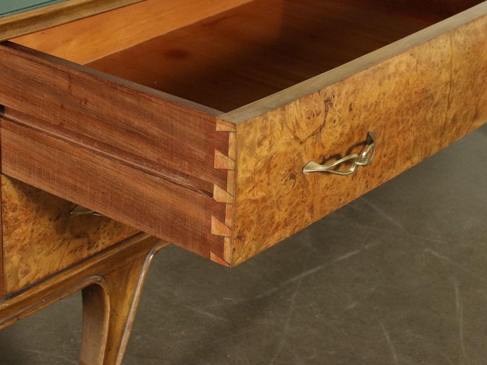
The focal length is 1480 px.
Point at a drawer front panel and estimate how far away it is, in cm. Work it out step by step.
Location: (47, 234)
Opposite edges: (3, 232), (134, 233)
Size in pixels = √((134 - 3)² + (233 - 232)²) = 131 px
True size ≈ 16.0 cm
Distance = focal length · true size / size in pixels = 1480 · 16.0 / 131 = 180.8 cm
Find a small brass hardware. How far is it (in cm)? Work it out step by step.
Location: (349, 158)
Opposite edges: (303, 173), (375, 149)
Size in pixels = √((375 - 303)² + (173 - 149)²) = 76 px
True size ≈ 8.5 cm
Distance = focal length · true size / size in pixels = 1480 · 8.5 / 76 = 165.5 cm
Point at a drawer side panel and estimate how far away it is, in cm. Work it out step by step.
Location: (114, 188)
Opposite edges: (2, 141), (227, 236)
Size in pixels = √((227 - 2)² + (236 - 141)²) = 244 px
True size ≈ 26.4 cm
Distance = focal length · true size / size in pixels = 1480 · 26.4 / 244 = 160.1 cm
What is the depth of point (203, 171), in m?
1.523
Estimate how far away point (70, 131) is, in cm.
161.9
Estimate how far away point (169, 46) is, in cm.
211.6
